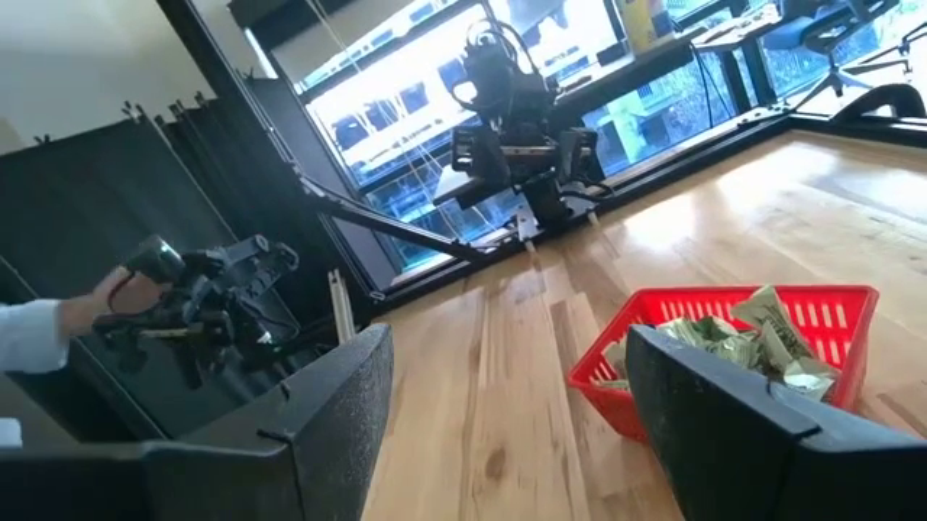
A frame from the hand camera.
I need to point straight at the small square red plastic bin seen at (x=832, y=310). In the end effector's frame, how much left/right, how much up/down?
202 mm to the right, 68 mm down

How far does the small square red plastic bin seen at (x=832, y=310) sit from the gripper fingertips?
262 mm

